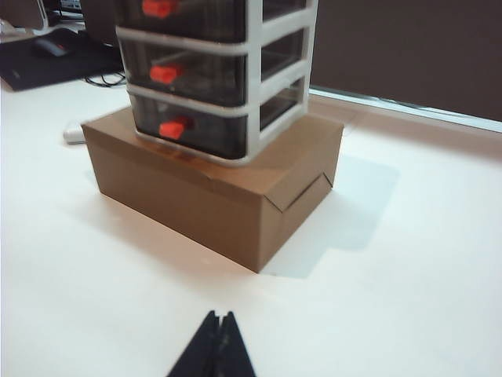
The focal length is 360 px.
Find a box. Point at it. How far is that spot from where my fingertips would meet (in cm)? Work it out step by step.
Where the fingertips would meet: at (222, 326), depth ≈ 9.6 cm
Box: at (241, 211), depth ≈ 30.6 cm
Forward = object depth − fingertip depth = 30.6 − 9.6 = 21.0 cm
Right of the fingertips ≈ -0.3 cm
Down from the fingertips ≈ -1.6 cm
Straight-line distance = √(forward² + right² + down²) = √(21.0² + (-0.3)² + (-1.6)²) = 21.1 cm
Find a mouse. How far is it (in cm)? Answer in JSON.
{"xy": [44, 46], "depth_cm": 85.5}
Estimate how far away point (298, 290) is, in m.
0.321
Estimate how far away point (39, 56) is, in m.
0.853
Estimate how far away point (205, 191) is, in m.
0.322
